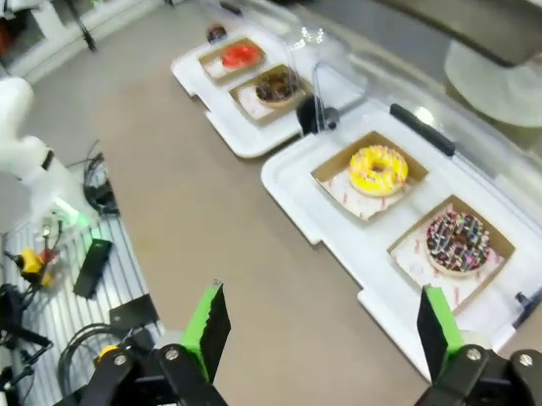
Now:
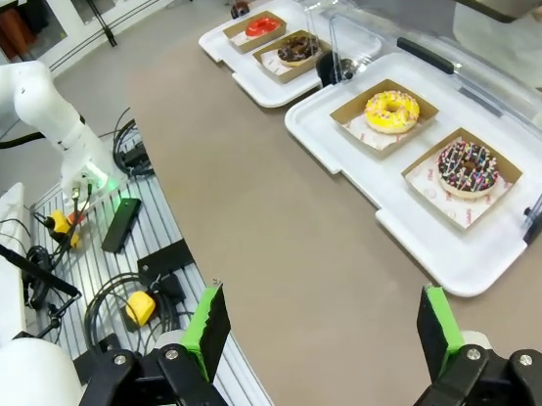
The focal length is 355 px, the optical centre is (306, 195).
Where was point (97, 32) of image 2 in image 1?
[77, 38]
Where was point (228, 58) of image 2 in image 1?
[203, 92]
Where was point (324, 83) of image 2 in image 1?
[305, 131]
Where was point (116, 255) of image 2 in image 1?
[88, 301]
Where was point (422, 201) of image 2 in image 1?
[407, 277]
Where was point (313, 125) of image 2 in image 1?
[292, 183]
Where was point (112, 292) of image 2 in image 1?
[85, 342]
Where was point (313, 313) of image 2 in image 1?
[290, 397]
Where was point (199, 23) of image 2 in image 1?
[178, 35]
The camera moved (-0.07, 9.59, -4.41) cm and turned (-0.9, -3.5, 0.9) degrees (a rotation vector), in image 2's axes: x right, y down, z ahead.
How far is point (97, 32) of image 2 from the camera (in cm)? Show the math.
Match in image 1: (77, 38)
Lens distortion: too large to triangulate
Depth: about 345.1 cm
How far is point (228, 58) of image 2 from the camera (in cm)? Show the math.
Match in image 1: (203, 92)
Lens distortion: too large to triangulate
Depth: about 84.7 cm
